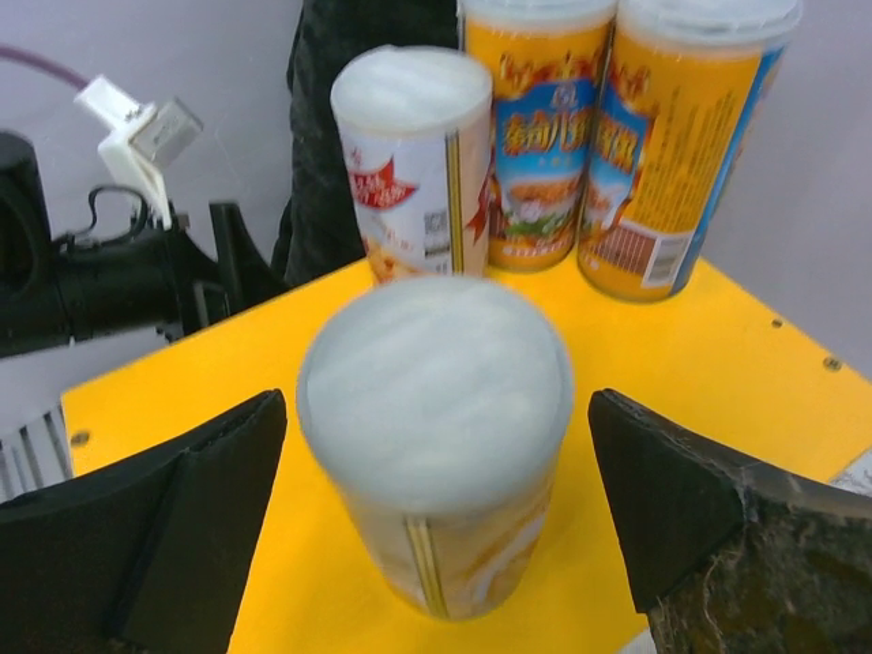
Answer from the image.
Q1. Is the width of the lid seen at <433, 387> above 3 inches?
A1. No.

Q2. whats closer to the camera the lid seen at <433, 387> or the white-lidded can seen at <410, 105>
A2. The lid.

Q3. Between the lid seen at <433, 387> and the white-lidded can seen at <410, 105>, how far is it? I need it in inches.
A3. 5.1 inches.

